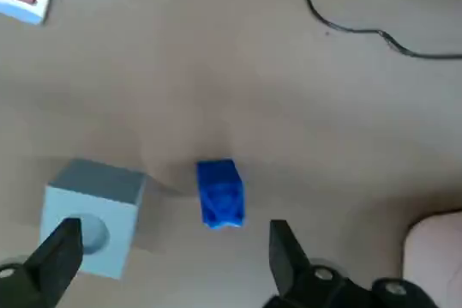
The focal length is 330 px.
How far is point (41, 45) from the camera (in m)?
0.367
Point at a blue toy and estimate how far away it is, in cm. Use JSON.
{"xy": [219, 181], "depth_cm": 35.6}
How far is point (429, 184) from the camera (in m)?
0.430
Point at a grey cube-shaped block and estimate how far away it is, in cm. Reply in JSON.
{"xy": [97, 193], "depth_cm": 33.6}
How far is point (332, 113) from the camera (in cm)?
40.1
